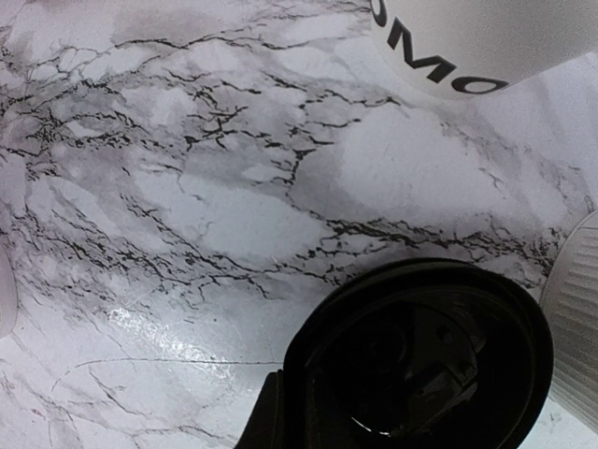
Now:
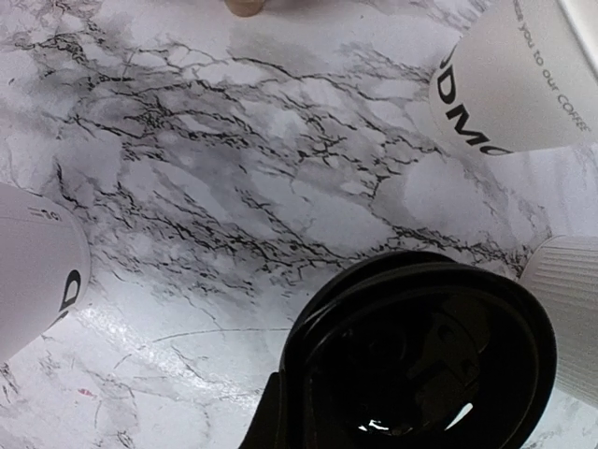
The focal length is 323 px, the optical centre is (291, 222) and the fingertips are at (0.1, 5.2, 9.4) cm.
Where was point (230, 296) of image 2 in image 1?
[131, 322]
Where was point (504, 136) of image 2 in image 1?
[475, 54]
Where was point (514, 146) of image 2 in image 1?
[500, 70]
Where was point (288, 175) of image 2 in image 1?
[174, 170]
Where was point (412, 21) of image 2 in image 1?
out of view
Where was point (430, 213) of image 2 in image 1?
[388, 196]
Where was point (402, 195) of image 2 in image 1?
[337, 173]
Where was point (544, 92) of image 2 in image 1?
out of view
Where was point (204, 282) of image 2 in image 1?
[104, 306]
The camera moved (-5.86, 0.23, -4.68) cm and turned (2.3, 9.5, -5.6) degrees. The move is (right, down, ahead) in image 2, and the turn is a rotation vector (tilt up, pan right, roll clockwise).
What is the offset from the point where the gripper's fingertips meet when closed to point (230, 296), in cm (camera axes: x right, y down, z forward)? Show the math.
Match in image 1: (131, 322)
Lens distortion: too large to triangulate
Depth ≈ 14.9 cm
Right of the camera ≈ -2.9 cm
Down from the camera ≈ 3.6 cm
Offset = (right, down, depth) - fingertips = (-2.9, 3.6, 14.9) - (0.1, 5.2, 9.4) = (-3.0, -1.6, 5.5) cm
Would the fingertips close on that exact spot? no
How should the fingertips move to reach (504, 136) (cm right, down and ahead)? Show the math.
Match in image 1: (475, 54)
Lens distortion: too large to triangulate
Depth ≈ 12.4 cm
Right of the camera ≈ 9.9 cm
Down from the camera ≈ -4.0 cm
Offset = (right, down, depth) - fingertips = (9.9, -4.0, 12.4) - (0.1, 5.2, 9.4) = (9.8, -9.2, 3.0) cm
Would the fingertips close on that exact spot? no
